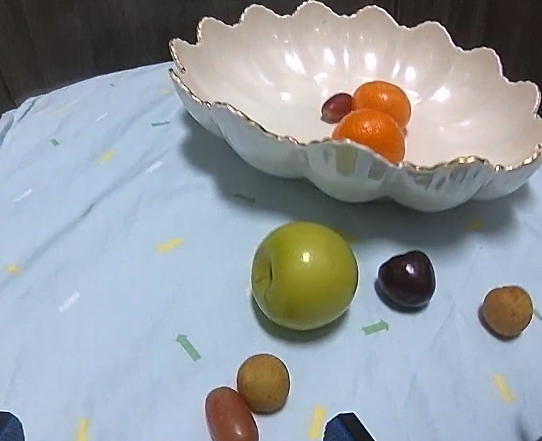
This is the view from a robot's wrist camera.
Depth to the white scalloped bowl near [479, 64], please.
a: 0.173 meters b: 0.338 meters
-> b
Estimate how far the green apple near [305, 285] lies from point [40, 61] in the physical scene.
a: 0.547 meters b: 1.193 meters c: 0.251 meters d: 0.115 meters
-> a
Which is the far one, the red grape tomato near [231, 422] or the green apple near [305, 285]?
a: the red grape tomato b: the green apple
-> b
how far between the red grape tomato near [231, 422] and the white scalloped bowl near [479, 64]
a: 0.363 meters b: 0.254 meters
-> a
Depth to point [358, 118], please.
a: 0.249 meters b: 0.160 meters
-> a
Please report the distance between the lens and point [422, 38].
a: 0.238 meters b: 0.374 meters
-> b
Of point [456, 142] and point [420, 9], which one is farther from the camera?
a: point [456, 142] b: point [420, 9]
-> b
